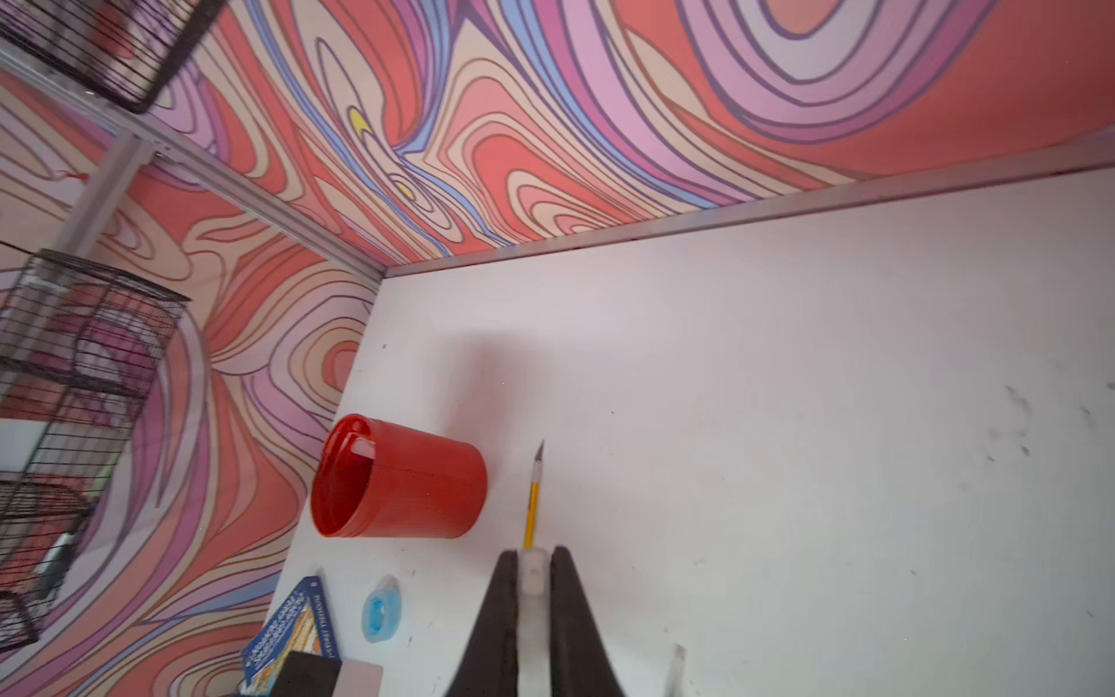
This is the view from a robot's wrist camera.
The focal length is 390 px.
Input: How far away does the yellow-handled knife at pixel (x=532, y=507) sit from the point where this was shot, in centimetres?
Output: Depth: 41.5 cm.
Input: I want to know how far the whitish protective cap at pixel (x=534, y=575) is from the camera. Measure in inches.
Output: 3.5 in from the camera.
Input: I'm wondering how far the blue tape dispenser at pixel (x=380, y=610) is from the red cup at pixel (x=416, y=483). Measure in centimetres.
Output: Somewhere around 20.9 cm.
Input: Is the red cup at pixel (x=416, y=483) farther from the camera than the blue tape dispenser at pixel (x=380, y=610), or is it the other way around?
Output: I'd go with the blue tape dispenser.
